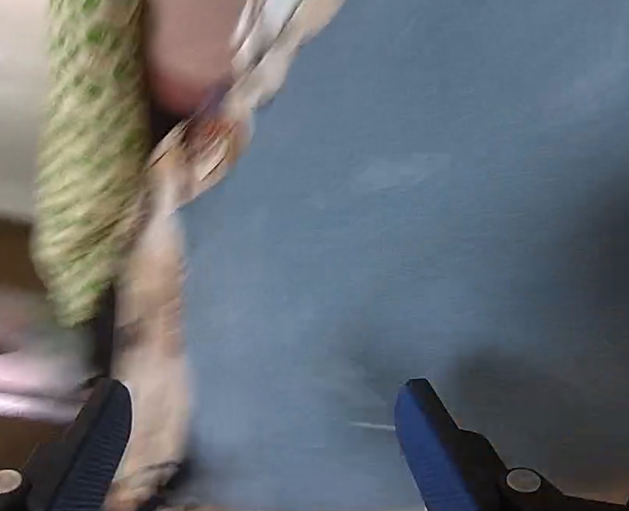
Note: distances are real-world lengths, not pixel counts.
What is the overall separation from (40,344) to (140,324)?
764 mm

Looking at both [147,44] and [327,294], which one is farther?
[147,44]

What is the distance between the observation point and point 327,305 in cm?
24.7

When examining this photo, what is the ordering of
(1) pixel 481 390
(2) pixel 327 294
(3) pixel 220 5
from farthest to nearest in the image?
1. (3) pixel 220 5
2. (2) pixel 327 294
3. (1) pixel 481 390

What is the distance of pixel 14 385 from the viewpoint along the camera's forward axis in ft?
3.714

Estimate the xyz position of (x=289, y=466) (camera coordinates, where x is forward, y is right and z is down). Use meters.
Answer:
(0.247, -0.012, 0.116)

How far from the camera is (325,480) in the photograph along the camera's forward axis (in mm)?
219

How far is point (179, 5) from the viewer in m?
0.489

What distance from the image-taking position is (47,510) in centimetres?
6.2

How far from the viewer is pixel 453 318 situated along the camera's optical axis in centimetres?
17.6

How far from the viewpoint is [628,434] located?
10.7cm

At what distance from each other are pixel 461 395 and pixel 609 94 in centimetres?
11.4

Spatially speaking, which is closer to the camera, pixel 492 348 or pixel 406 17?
pixel 492 348

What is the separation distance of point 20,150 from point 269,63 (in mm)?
1061

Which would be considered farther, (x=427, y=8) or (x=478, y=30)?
(x=427, y=8)

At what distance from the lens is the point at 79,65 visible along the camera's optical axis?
497mm

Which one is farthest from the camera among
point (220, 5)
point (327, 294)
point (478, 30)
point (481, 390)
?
point (220, 5)

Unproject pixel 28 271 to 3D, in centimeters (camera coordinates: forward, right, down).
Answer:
(126.6, -85.9, 5.1)

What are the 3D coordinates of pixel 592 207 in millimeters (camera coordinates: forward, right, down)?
(130, 86, -14)

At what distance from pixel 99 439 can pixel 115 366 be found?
0.788 metres

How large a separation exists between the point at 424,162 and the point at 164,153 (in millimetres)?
523

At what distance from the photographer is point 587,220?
0.131 m

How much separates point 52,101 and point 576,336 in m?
0.657
